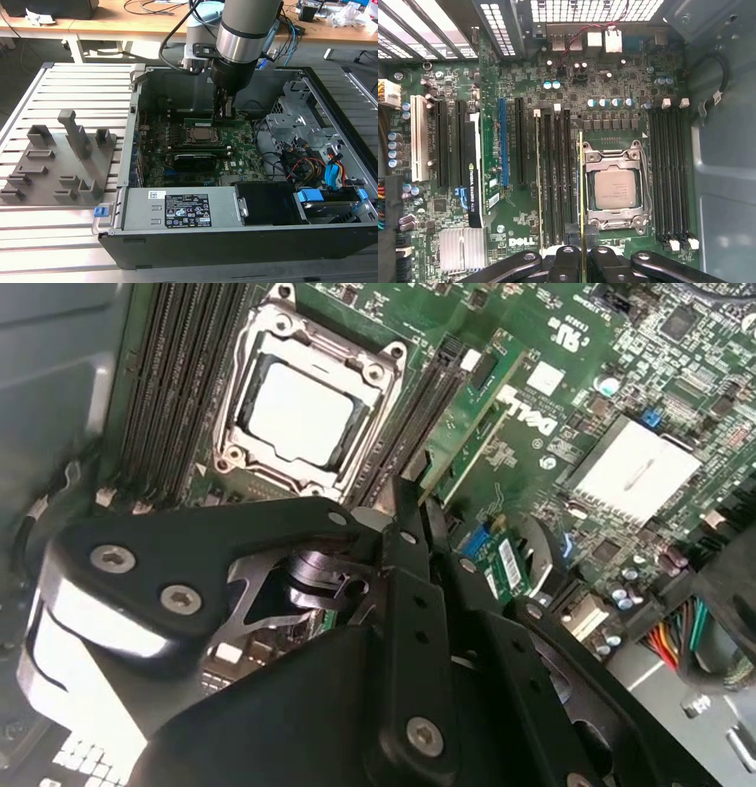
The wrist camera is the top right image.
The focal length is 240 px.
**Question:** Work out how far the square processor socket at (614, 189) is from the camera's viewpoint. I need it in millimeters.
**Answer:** ~245 mm

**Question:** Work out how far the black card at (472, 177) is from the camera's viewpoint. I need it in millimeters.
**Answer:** ~176 mm

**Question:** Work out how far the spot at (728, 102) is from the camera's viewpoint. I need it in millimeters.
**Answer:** ~209 mm

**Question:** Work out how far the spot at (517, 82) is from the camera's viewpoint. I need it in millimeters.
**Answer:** ~251 mm

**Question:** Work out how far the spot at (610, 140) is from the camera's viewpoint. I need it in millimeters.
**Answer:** ~253 mm

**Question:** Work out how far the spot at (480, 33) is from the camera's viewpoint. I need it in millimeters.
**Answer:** ~182 mm

